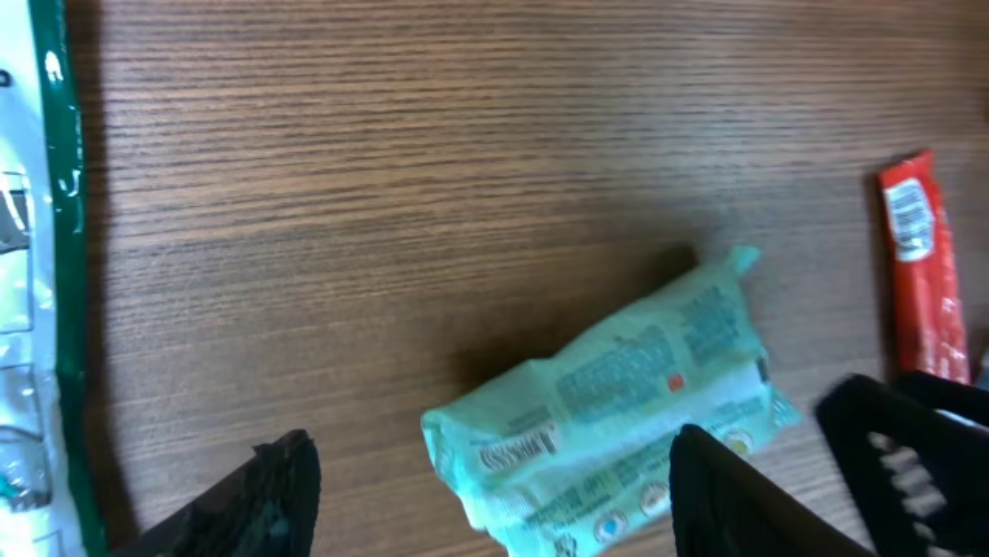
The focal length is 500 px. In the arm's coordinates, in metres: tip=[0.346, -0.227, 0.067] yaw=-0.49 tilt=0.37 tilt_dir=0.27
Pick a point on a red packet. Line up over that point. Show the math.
Red packet: at (921, 246)
Going straight down, the gripper lands at: (432, 334)
Offset right in the image ≈ 0.204 m
Offset up in the image ≈ 0.025 m
Image right, in the arm's axes = (cos(yaw), sin(yaw)) = (cos(-0.49), sin(-0.49)) = (0.882, -0.471)
Image up, in the arm's axes = (-sin(yaw), cos(yaw)) = (0.471, 0.882)
Move = offset right × image right + offset up × image up = 0.204 × (0.882, -0.471) + 0.025 × (0.471, 0.882) = (0.192, -0.074) m
Goal = tip + move = (0.346, -0.227) + (0.192, -0.074) = (0.538, -0.301) m
Distance to move = √(0.192² + (-0.074)²) = 0.206 m
Already lined up (within 0.02 m)? 0.206 ≥ 0.02, so no
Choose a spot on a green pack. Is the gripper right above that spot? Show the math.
Green pack: at (547, 446)
Going straight down, the gripper lands at: (432, 334)
Offset right in the image ≈ 0.034 m
Offset up in the image ≈ -0.033 m
Image right, in the arm's axes = (cos(yaw), sin(yaw)) = (cos(-0.49), sin(-0.49)) = (0.882, -0.471)
Image up, in the arm's axes = (-sin(yaw), cos(yaw)) = (0.471, 0.882)
Move = offset right × image right + offset up × image up = 0.034 × (0.882, -0.471) + (-0.033) × (0.471, 0.882) = (0.014, -0.045) m
Goal = tip + move = (0.346, -0.227) + (0.014, -0.045) = (0.360, -0.272) m
Distance to move = √(0.014² + (-0.045)²) = 0.047 m
Lined up (within 0.02 m)? 0.047 ≥ 0.02, so no
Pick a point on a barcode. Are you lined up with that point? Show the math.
Barcode: at (912, 217)
Going straight down, the gripper lands at: (432, 334)
Offset right in the image ≈ 0.198 m
Offset up in the image ≈ 0.037 m
Image right, in the arm's axes = (cos(yaw), sin(yaw)) = (cos(-0.49), sin(-0.49)) = (0.882, -0.471)
Image up, in the arm's axes = (-sin(yaw), cos(yaw)) = (0.471, 0.882)
Move = offset right × image right + offset up × image up = 0.198 × (0.882, -0.471) + 0.037 × (0.471, 0.882) = (0.192, -0.061) m
Goal = tip + move = (0.346, -0.227) + (0.192, -0.061) = (0.538, -0.288) m
Distance to move = √(0.192² + (-0.061)²) = 0.201 m
Lined up (within 0.02 m)? 0.201 ≥ 0.02, so no
